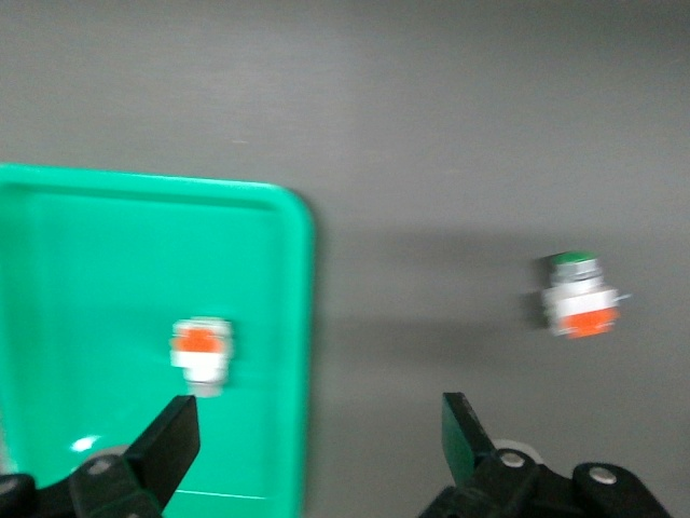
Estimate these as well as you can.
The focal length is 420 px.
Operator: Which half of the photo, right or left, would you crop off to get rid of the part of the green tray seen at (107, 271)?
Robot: left
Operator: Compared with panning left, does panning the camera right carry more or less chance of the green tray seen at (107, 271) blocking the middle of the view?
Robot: less
